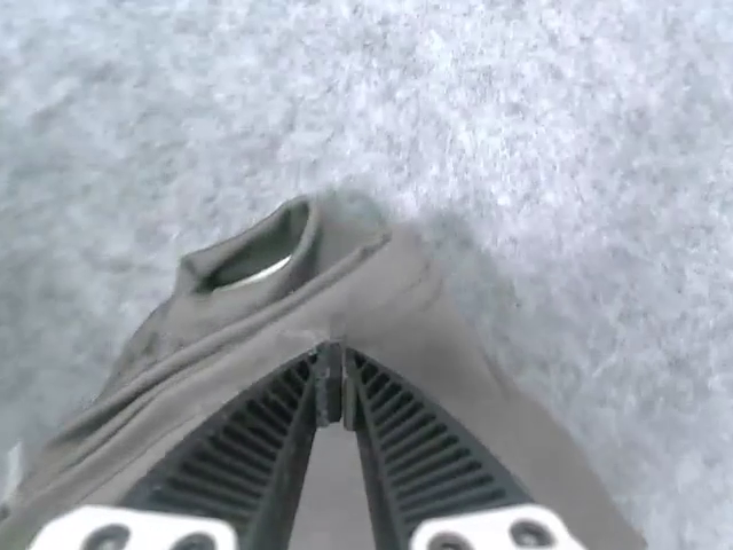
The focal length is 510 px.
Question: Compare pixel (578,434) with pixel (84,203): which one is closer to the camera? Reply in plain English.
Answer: Weighing pixel (578,434) against pixel (84,203) for camera distance, the nearer is pixel (84,203).

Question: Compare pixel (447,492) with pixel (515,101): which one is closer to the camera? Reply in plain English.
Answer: Weighing pixel (447,492) against pixel (515,101) for camera distance, the nearer is pixel (447,492).

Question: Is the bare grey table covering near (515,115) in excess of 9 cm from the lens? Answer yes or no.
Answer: Yes.

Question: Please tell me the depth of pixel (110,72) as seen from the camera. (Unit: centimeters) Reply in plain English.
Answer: Measured from the camera, pixel (110,72) is 15.6 cm away.

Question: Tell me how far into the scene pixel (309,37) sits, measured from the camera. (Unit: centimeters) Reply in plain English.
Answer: Pixel (309,37) appears at a camera distance of 16.0 cm.

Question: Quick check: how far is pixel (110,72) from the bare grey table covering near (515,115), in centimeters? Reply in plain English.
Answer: Measured point to point, pixel (110,72) and the bare grey table covering near (515,115) are 12.7 cm apart.

